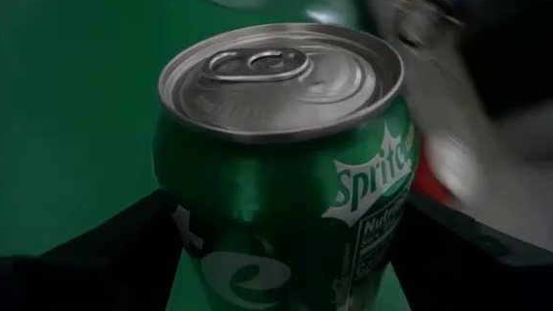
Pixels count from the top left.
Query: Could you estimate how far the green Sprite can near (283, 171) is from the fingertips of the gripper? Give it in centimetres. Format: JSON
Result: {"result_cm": 4.2}
